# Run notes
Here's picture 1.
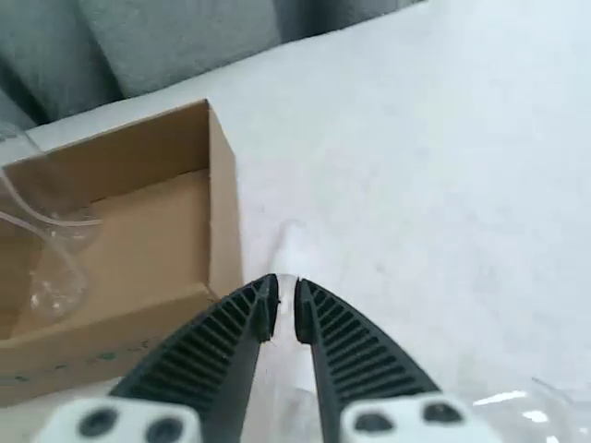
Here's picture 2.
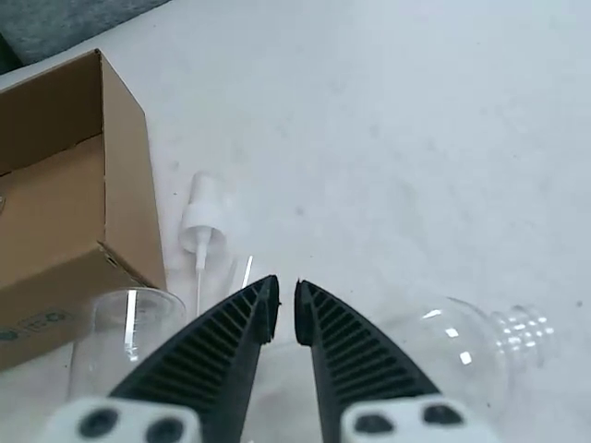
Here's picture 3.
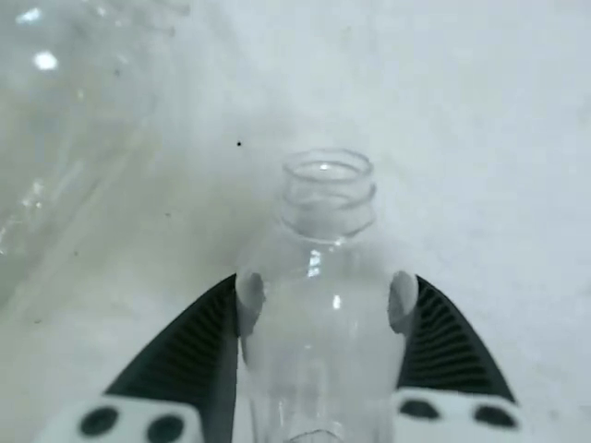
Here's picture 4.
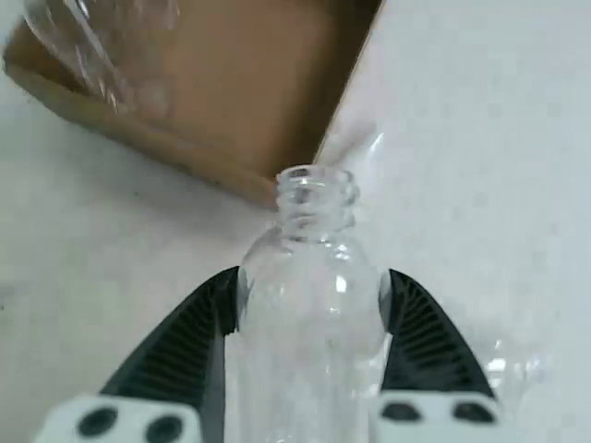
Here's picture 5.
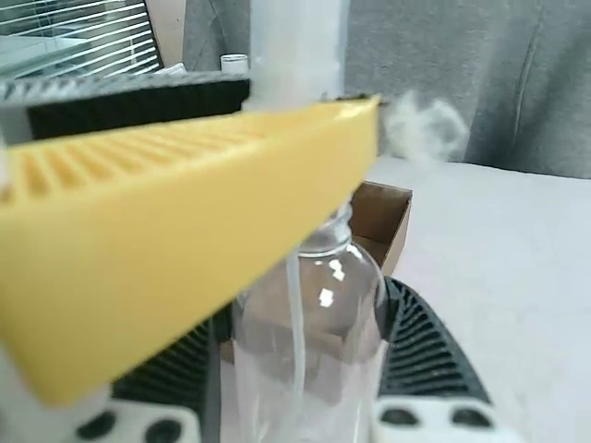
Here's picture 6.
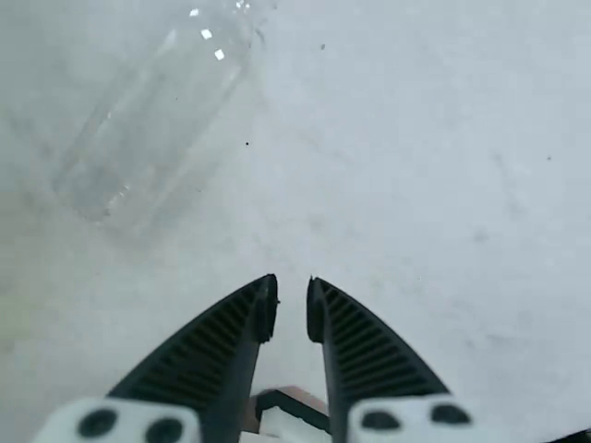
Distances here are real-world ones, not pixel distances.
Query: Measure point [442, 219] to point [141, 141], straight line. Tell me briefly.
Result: roughly 14.2 cm
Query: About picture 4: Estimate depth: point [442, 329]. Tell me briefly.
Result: Somewhere near 10.1 cm.
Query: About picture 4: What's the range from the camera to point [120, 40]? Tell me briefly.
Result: About 25.7 cm.
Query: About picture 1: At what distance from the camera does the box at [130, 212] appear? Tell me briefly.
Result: Around 30.5 cm.
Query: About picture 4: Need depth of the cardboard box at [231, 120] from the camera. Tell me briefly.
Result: Looks like 25.4 cm.
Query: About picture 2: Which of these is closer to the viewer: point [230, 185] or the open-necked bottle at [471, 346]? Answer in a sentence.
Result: The open-necked bottle at [471, 346] is closer.
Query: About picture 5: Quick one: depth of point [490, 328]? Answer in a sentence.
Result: I'd estimate 26.6 cm.
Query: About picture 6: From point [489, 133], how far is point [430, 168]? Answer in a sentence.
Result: I'd say 2.8 cm.
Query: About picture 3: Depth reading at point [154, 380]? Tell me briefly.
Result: 8.5 cm or so.
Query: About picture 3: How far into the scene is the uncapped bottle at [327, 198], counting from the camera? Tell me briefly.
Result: Roughly 11.4 cm.
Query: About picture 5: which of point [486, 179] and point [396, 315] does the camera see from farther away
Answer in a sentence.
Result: It would be point [486, 179].
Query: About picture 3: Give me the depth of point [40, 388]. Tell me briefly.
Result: About 17.2 cm.
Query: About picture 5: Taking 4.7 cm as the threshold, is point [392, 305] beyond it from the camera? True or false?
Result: true
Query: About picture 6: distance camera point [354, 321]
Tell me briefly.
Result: About 10.9 cm.
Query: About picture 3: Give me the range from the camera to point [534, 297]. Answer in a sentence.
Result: I'd estimate 13.2 cm.
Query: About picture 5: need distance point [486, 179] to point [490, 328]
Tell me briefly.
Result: About 20.2 cm apart.
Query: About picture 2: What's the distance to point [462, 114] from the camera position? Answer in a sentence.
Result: It's roughly 22.3 cm from the lens.
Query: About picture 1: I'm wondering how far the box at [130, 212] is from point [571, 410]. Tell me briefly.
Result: Estimated: 28.3 cm.
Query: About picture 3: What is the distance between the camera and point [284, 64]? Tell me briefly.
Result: Somewhere near 10.3 cm.
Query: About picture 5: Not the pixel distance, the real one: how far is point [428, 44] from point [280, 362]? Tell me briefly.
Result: Just about 38.7 cm.
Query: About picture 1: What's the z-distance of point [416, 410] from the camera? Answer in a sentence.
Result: It's about 7.5 cm away.
